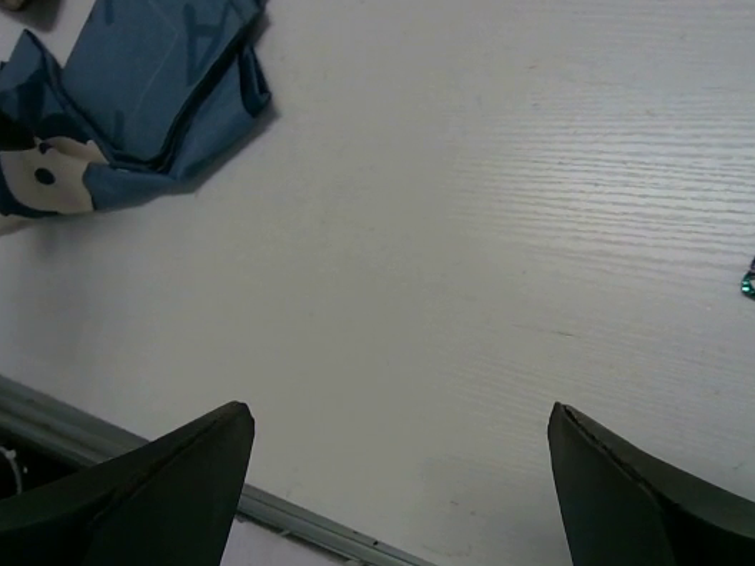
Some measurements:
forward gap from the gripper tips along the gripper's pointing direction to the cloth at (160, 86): 0.353 m
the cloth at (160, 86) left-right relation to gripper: left
